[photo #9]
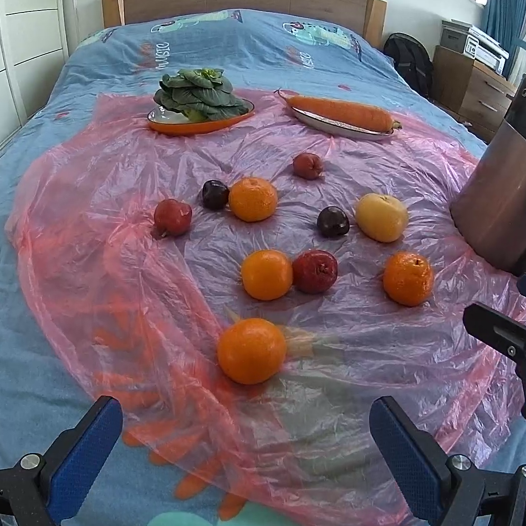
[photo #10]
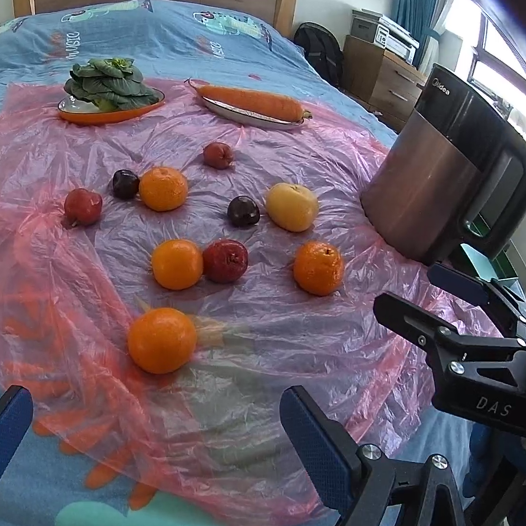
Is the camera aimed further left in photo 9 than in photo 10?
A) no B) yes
B)
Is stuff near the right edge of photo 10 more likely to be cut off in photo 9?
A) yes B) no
A)
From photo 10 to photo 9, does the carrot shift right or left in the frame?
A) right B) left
A)
